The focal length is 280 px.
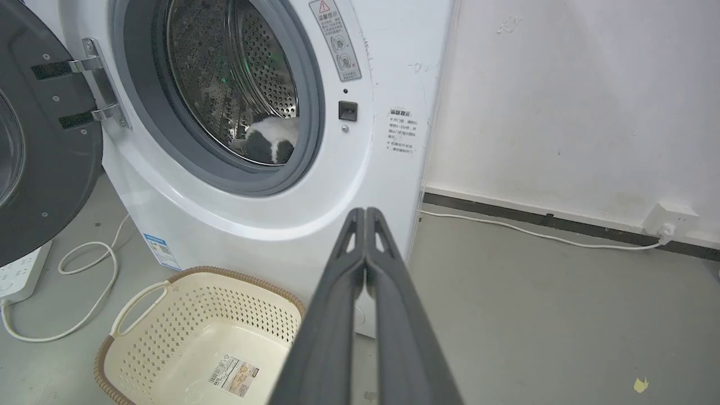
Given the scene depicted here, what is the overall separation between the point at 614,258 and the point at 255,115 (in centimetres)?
102.2

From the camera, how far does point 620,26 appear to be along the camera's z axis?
1.838 feet

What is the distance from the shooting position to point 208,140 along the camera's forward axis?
1.739 feet

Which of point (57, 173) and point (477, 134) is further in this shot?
point (477, 134)

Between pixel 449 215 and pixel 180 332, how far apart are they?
791 millimetres

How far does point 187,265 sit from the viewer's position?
65.0 centimetres

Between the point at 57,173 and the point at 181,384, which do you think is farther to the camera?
the point at 181,384

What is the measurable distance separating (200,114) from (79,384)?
0.584 meters

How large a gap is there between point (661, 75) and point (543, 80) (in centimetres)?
24.5

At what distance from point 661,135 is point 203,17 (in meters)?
1.026

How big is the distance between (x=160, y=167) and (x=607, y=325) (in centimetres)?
101.3

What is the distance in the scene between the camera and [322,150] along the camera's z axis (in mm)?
367

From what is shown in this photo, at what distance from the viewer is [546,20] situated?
0.601 meters

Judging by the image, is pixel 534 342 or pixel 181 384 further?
pixel 534 342

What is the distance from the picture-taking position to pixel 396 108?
0.285 meters

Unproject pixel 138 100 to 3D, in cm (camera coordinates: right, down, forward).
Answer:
(-34.8, -15.8, 42.8)

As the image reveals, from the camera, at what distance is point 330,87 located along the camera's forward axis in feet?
1.036

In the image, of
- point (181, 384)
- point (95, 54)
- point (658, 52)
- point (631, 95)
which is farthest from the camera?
point (631, 95)

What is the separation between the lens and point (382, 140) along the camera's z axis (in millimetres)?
310

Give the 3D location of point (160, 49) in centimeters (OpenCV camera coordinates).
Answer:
(-32.4, -24.8, 44.1)

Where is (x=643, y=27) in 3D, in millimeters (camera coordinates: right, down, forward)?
(614, -370, 546)

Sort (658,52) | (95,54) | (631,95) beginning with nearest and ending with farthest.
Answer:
(95,54)
(658,52)
(631,95)

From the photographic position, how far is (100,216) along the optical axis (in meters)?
0.906
